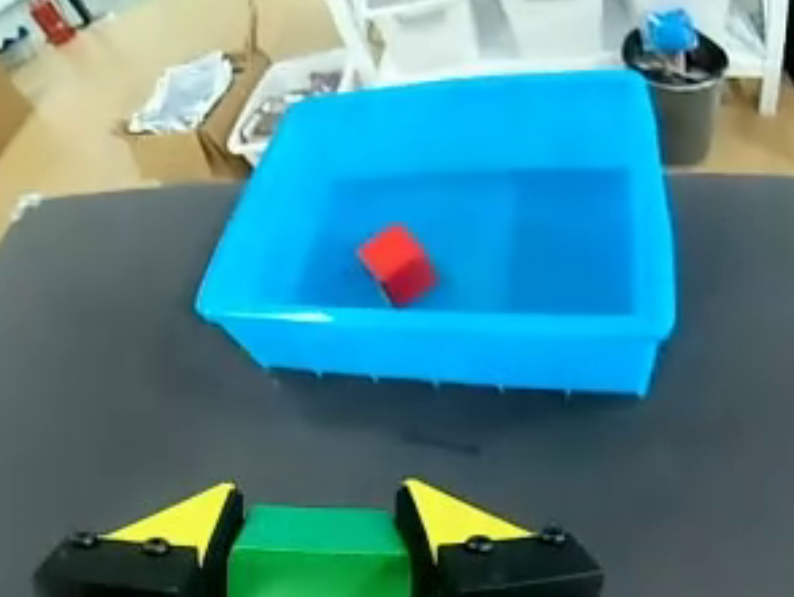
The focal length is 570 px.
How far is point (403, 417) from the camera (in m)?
0.284
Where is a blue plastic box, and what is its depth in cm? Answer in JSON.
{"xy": [522, 179], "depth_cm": 34.2}
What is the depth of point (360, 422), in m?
0.291
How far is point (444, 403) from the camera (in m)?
0.280
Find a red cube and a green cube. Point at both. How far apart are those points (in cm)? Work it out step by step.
Red cube: at (395, 260), depth ~ 30.5 cm
Green cube: at (317, 579), depth ~ 8.5 cm
Difference in the image plane ~ 6.9 cm
Depth difference = 30.5 - 8.5 = 22.0 cm
Straight-line distance = sqrt(difference in the image plane**2 + depth difference**2) = sqrt(6.9**2 + 22.0**2) = 23.1 cm
